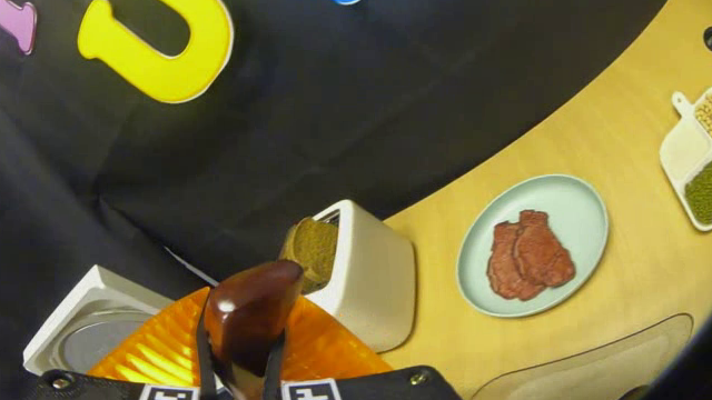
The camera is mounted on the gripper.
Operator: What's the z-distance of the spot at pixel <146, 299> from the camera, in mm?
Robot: 293 millimeters
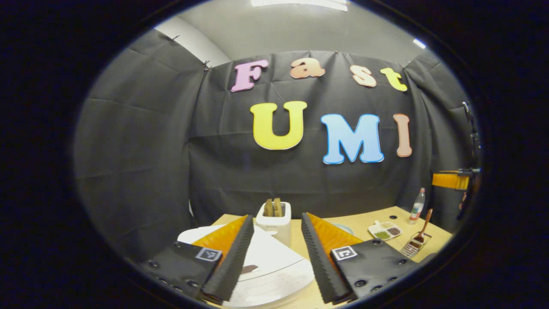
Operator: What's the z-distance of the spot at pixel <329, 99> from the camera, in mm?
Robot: 737 millimeters
